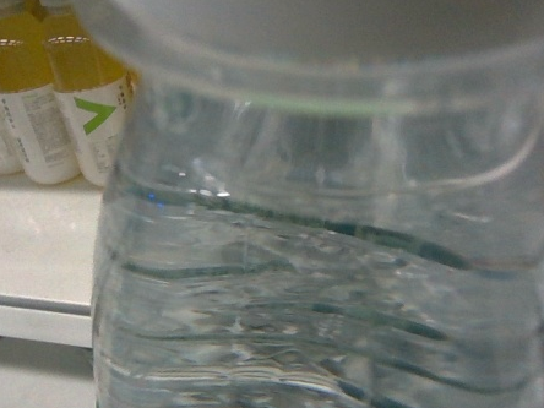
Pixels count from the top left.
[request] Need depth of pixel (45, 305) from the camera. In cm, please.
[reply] about 34.7 cm
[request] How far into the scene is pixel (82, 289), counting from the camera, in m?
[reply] about 0.352 m
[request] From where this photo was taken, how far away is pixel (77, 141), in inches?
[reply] about 16.9 in
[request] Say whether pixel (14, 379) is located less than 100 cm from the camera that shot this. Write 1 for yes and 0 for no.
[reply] 1
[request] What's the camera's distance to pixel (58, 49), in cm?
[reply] about 38.9 cm
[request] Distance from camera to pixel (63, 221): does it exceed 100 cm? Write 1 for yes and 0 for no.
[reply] 0
